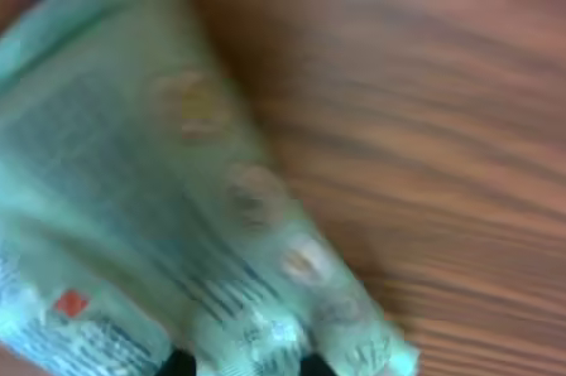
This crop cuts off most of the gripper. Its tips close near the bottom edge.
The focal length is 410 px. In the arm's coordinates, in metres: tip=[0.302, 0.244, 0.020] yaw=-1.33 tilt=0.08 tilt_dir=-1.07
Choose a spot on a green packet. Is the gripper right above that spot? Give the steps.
Green packet: at (113, 212)
Spot straight below the gripper: (255, 344)
Gap right in the picture ≈ -0.030 m
Gap up in the picture ≈ 0.037 m
Picture right, in the arm's axes = (cos(yaw), sin(yaw)) = (cos(-1.33), sin(-1.33)) = (0.238, -0.971)
Picture up, in the arm's axes = (-sin(yaw), cos(yaw)) = (0.971, 0.238)
Move = gap right × picture right + gap up × picture up = -0.030 × (0.238, -0.971) + 0.037 × (0.971, 0.238) = (0.029, 0.038) m
Goal = tip + move = (0.302, 0.244) + (0.029, 0.038) = (0.331, 0.282) m
Length of the move = √(0.029² + 0.038²) = 0.048 m
Lined up (within 0.02 m)? 0.048 ≥ 0.02, so no
